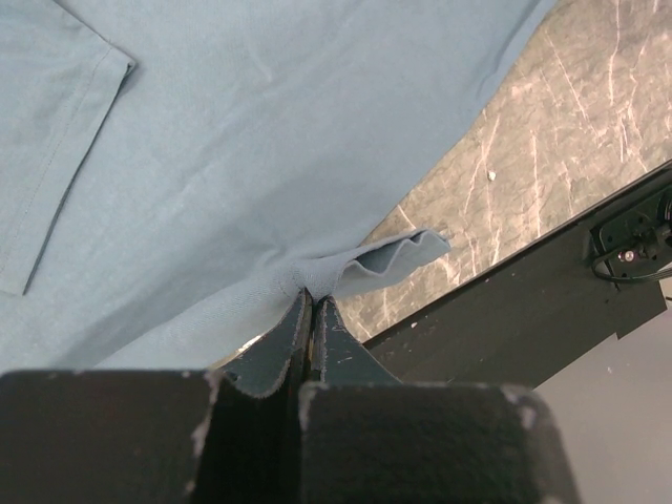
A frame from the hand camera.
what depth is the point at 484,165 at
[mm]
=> 361 mm.
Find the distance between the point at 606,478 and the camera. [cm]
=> 40.2 cm.
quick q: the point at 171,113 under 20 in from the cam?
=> Yes.
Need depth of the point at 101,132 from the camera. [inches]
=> 11.5 in.
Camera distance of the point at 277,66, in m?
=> 0.316 m.
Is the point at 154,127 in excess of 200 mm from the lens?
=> Yes.
